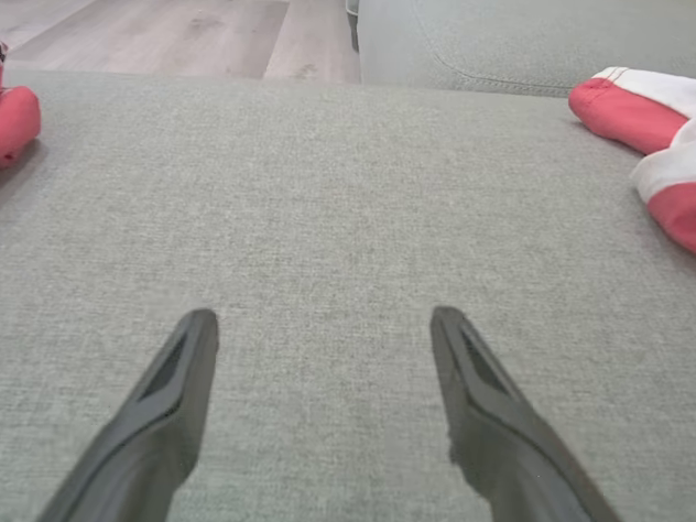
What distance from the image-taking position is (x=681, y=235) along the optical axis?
0.697 feet

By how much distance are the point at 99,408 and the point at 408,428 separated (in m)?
0.09

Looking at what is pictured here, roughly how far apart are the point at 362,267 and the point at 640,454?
0.10m

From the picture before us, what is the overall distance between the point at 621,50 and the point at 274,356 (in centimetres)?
59.2

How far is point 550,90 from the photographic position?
55.6cm

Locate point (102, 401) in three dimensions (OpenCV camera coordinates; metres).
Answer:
(-0.069, 0.039, 0.146)

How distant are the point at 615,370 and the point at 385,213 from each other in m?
0.10

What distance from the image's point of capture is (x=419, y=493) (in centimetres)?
13.4

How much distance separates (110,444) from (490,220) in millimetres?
184

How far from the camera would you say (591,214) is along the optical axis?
236 mm

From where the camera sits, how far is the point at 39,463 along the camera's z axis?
13.2cm

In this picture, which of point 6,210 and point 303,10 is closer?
point 6,210

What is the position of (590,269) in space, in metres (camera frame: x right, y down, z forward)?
(0.091, 0.003, 0.205)

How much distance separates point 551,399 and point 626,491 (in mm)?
30

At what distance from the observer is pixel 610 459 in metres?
0.14

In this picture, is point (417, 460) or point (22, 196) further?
point (22, 196)

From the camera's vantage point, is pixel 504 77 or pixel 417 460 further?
pixel 504 77

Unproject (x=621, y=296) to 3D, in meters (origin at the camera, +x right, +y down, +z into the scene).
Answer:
(0.097, 0.013, 0.194)

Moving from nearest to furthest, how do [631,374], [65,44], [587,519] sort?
1. [587,519]
2. [631,374]
3. [65,44]

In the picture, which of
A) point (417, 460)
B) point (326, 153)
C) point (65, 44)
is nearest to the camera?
point (417, 460)

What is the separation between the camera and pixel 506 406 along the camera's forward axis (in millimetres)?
80

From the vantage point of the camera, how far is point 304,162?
260 millimetres

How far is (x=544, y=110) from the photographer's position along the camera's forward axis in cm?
35.0
